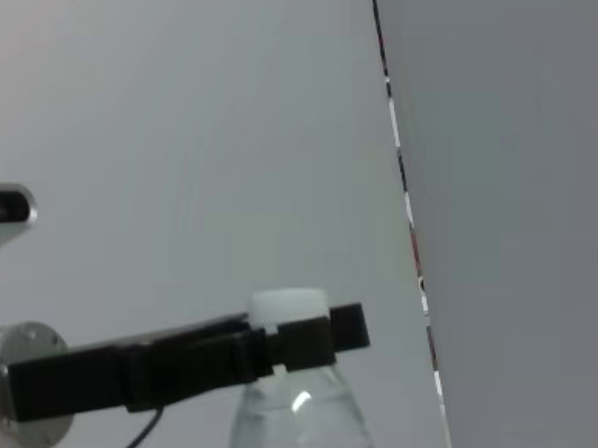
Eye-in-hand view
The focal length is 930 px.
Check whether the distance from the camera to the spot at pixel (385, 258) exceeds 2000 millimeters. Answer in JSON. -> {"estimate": false}
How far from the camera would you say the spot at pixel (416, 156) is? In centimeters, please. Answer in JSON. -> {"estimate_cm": 86.0}
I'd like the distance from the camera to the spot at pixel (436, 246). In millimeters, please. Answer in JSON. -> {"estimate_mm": 849}
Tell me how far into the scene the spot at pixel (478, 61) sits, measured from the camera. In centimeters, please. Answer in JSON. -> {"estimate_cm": 74.2}
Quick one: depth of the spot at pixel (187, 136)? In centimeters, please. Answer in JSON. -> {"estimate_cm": 81.2}
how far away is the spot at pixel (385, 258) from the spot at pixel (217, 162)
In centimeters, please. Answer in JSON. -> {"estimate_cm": 18.3}
